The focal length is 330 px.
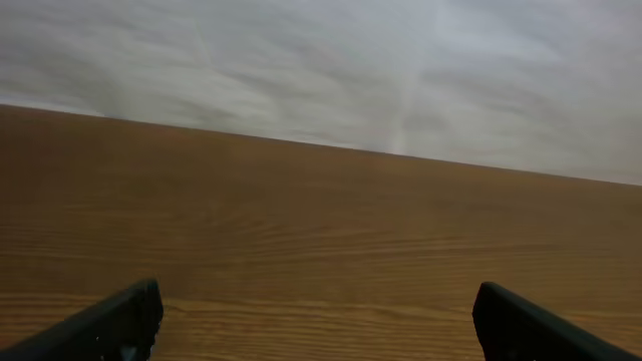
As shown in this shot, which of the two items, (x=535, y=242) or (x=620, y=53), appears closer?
(x=535, y=242)

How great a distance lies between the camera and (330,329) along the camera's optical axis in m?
0.291

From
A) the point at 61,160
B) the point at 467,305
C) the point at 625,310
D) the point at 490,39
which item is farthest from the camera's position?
the point at 490,39

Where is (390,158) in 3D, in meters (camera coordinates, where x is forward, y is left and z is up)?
(0.653, -0.154, 0.045)

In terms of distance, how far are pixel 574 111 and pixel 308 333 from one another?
0.722 metres

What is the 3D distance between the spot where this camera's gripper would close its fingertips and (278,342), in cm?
20.4

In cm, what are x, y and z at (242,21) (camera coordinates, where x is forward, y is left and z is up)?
(53.3, 11.8, 26.3)

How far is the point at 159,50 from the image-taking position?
1.787ft

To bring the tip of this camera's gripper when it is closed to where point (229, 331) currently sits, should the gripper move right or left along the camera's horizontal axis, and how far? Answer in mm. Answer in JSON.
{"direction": "left", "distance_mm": 72}

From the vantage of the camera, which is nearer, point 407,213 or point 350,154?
point 407,213

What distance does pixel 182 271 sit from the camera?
1.049 ft

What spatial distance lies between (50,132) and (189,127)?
0.690 feet

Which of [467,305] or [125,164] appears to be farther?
[125,164]

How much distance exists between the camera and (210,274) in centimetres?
32.2

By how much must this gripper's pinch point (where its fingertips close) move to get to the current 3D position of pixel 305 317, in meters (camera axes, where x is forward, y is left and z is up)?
(0.201, 0.008, -0.089)

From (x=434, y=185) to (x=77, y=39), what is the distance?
650 mm

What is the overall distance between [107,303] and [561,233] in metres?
0.623

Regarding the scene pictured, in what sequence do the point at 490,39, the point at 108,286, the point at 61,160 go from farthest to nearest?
the point at 490,39 → the point at 61,160 → the point at 108,286

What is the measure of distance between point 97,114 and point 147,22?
196mm

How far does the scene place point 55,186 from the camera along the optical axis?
1.307 feet

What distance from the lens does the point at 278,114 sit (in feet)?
2.028

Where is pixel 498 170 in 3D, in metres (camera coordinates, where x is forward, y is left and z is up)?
(0.699, -0.398, 0.022)

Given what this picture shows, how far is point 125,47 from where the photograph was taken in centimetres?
53.7

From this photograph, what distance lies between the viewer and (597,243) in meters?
0.503

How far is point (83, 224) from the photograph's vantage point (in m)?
0.352

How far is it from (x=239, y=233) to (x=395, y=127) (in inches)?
15.92

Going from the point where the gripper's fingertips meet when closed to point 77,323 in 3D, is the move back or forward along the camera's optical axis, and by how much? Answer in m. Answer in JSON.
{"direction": "back", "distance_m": 0.028}
